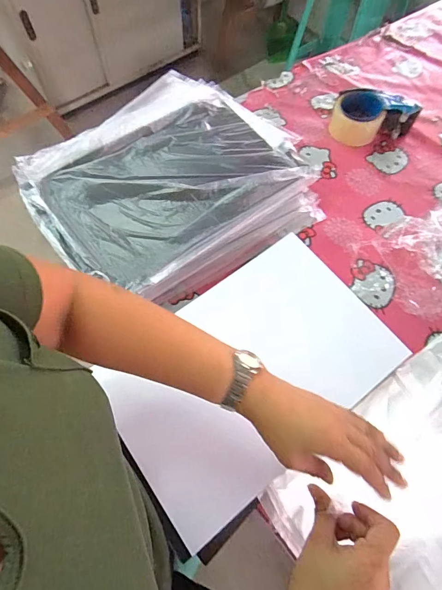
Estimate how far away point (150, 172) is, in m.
0.56
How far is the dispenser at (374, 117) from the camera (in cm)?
69.1
